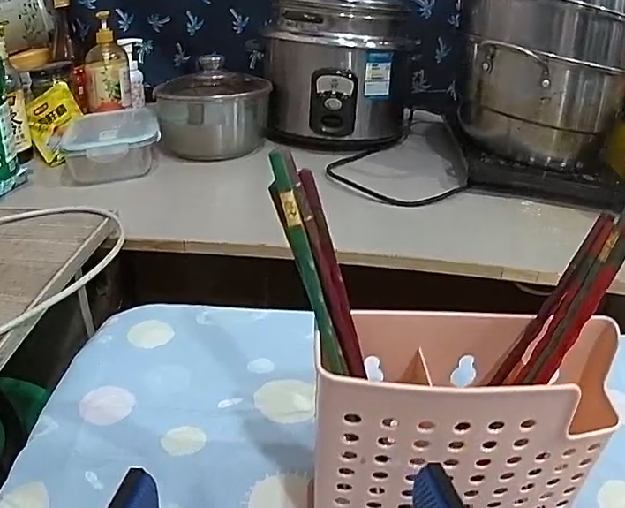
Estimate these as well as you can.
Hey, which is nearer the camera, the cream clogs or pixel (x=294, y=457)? Not found.
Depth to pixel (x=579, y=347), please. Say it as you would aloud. Twelve inches.
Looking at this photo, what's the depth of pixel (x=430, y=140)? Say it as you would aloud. Thirty-nine inches.
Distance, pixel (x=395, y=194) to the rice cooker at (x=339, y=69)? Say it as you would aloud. Nine inches.
